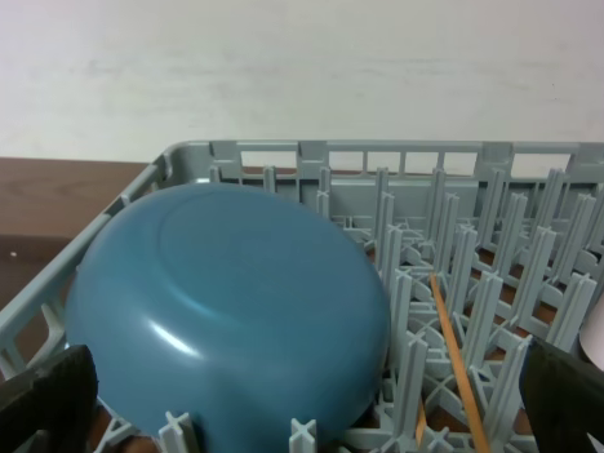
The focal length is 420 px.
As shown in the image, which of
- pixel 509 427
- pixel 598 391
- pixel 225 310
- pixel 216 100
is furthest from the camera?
pixel 216 100

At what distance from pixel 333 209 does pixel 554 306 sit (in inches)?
9.08

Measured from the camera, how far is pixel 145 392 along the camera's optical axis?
0.619ft

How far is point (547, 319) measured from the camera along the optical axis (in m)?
0.328

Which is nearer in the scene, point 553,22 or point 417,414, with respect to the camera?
point 417,414

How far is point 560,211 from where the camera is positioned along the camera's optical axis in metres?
0.430

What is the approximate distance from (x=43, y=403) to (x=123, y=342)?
12.2cm

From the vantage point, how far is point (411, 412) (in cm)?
23.8

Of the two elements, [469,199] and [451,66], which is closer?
[469,199]

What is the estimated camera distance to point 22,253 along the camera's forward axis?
442 mm

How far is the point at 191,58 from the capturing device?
0.576m

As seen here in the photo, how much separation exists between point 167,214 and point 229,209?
3.9 centimetres

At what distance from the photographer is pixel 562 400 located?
0.078 metres

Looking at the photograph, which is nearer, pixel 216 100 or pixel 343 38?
pixel 343 38

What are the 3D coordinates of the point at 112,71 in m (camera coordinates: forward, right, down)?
(0.604, -0.272, -0.223)

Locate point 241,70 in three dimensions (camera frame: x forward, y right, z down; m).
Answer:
(0.573, -0.082, -0.214)

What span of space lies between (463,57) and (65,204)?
54.4 centimetres

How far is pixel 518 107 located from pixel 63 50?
634mm

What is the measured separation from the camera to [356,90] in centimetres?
56.2

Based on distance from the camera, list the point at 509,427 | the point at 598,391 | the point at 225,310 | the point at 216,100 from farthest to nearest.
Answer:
the point at 216,100 > the point at 509,427 > the point at 225,310 > the point at 598,391

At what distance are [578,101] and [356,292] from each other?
1.529 feet

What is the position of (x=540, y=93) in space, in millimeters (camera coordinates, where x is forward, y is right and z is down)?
(526, 304, -170)

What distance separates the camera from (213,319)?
0.651 ft
